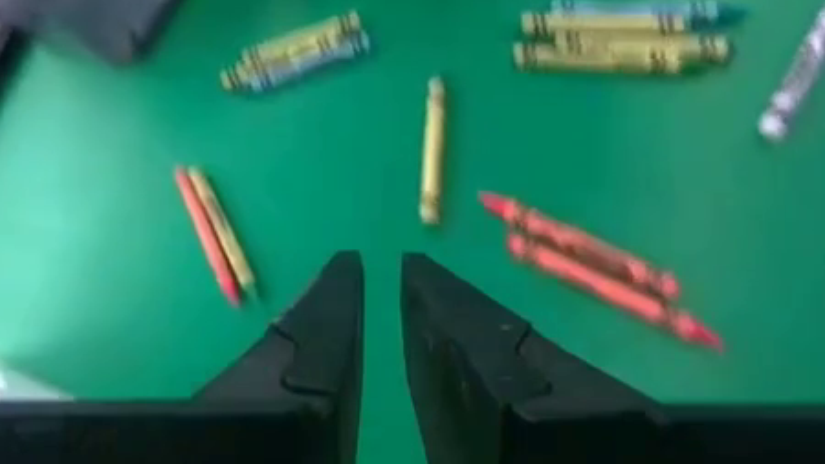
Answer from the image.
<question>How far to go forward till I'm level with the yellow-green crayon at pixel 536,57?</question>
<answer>22 cm.</answer>
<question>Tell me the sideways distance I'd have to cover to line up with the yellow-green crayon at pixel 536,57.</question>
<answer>10 cm to the right to line up with the yellow-green crayon at pixel 536,57.</answer>
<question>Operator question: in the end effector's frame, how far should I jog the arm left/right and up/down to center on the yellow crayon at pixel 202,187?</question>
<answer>The sideways and vertical offset from the gripper's axis to the yellow crayon at pixel 202,187 is 8 cm to the left and 7 cm down.</answer>
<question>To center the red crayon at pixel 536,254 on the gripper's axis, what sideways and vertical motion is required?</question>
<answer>To line the gripper up with the red crayon at pixel 536,254 in its own frame, it should move 8 cm to the right and 7 cm down.</answer>
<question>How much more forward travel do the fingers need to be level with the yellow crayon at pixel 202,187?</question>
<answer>About 22 cm, forward only.</answer>
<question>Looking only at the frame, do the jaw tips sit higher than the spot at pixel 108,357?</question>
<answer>Yes.</answer>
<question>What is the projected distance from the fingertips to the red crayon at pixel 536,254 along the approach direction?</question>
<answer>Roughly 15 cm ahead of the tips.</answer>
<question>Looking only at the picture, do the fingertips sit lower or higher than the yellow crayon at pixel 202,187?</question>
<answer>In the picture, the fingertips appear lower than the yellow crayon at pixel 202,187.</answer>
